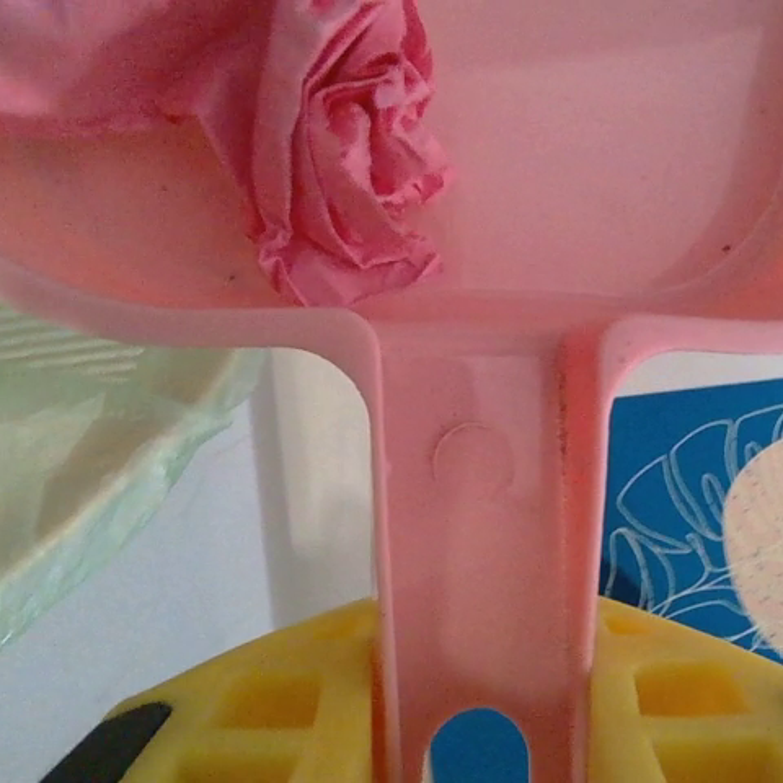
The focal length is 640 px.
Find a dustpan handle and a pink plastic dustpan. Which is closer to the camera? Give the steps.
Dustpan handle: at (490, 439), depth ~ 7.3 cm
Pink plastic dustpan: at (695, 175), depth ~ 11.0 cm
Depths: 7.3 < 11.0
Closer to the camera: dustpan handle
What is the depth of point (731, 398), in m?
0.596
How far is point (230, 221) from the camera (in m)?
0.098
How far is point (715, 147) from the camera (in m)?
0.110
